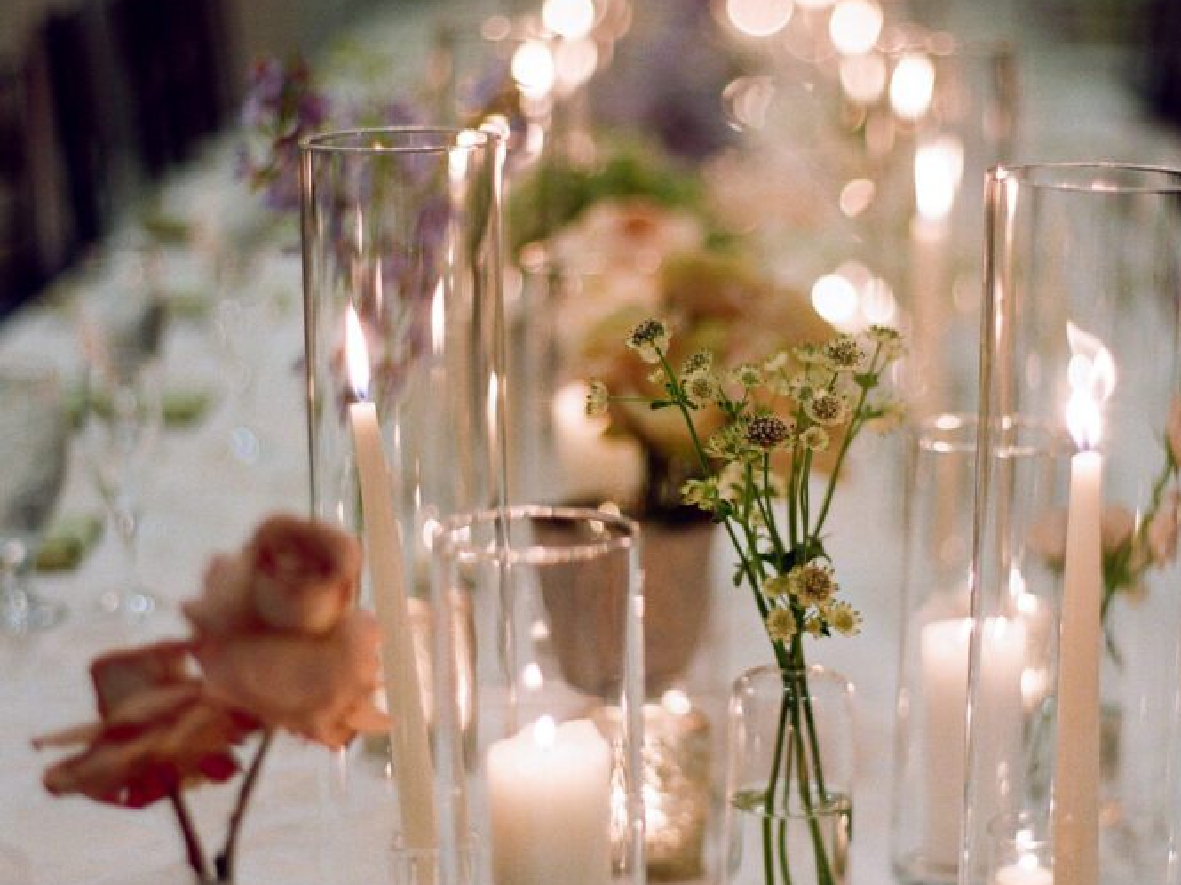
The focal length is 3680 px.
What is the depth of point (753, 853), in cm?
175.4
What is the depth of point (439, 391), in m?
1.797
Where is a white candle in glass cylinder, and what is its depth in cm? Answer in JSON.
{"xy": [1080, 672], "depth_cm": 160.8}
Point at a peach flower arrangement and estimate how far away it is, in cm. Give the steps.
Location: (231, 683)
Edge pixels: (93, 800), (359, 564)
Span in the image = √((359 - 93)² + (800 - 564)²) = 356 px
Real span ≈ 13.8 cm
Depth = focal length × real span / span in the image = 3680 × 13.8 / 356 = 142.7 cm
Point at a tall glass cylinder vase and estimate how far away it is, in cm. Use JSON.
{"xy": [1091, 566], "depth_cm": 159.1}
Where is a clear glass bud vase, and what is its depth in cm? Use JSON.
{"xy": [789, 820], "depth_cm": 173.5}
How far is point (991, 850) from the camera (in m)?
1.680
